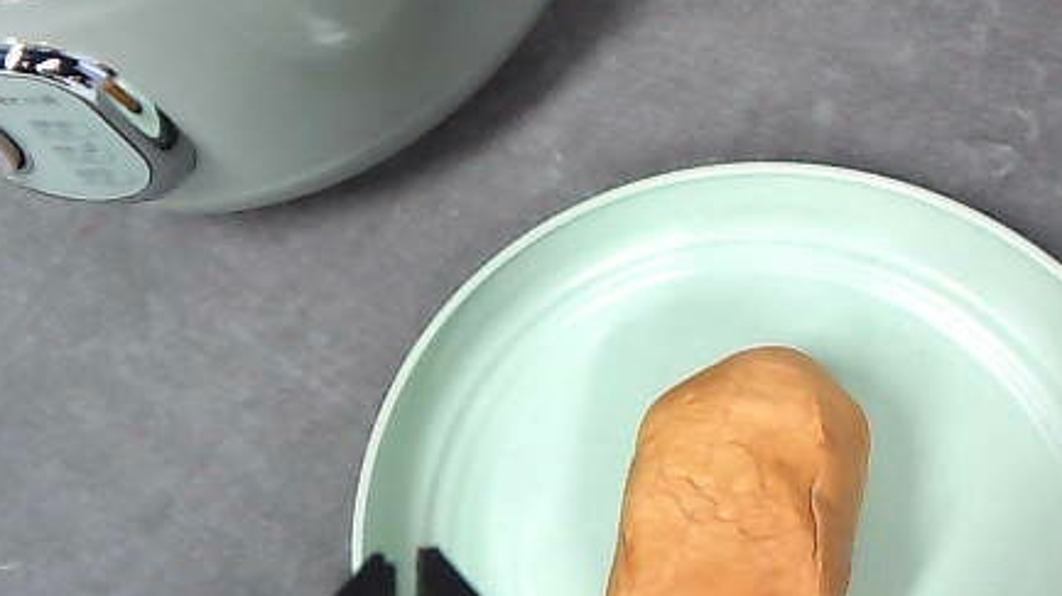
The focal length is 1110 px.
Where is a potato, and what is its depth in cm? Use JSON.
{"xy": [741, 538], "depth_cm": 23.4}
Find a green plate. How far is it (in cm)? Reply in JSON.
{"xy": [970, 302], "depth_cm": 28.5}
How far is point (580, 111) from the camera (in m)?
0.353
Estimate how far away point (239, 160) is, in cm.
31.8
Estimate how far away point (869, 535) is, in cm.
28.2
